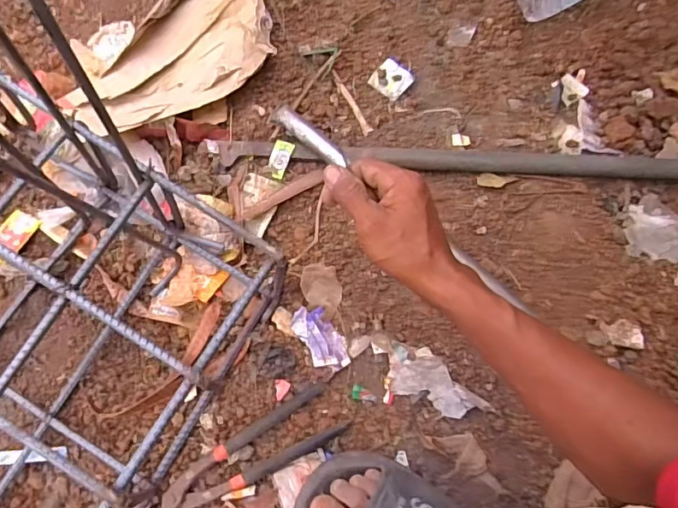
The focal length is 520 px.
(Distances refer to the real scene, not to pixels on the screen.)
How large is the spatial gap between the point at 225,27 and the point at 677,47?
0.63 metres

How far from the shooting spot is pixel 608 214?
2.201ft

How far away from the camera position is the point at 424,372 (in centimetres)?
58.5

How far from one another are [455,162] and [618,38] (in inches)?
13.08

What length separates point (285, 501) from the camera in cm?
53.6

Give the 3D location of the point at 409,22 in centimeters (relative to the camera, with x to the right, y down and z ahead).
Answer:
(10.1, -34.0, 75.3)

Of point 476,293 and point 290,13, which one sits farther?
point 290,13

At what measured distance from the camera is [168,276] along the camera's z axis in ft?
2.00

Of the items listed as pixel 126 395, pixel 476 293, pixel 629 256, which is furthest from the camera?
pixel 629 256

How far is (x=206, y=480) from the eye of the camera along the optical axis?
55.5cm

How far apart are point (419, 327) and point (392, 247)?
0.24m

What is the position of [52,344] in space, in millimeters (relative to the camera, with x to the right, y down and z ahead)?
(-331, 103, 576)

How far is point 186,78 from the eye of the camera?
0.66 metres

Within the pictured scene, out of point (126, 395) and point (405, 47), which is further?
point (405, 47)

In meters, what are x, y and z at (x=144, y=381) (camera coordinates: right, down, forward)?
(-0.222, 0.144, 0.579)

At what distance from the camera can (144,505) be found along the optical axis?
53.1cm

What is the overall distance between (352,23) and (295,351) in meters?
0.47

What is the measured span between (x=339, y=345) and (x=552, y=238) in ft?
0.96

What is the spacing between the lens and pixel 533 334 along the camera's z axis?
1.240 feet

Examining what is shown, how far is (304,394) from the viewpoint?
0.58m

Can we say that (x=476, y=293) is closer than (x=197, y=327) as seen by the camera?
Yes

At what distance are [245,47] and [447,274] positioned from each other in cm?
44.6

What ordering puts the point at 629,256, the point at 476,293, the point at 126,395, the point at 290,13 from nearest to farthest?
the point at 476,293, the point at 126,395, the point at 629,256, the point at 290,13
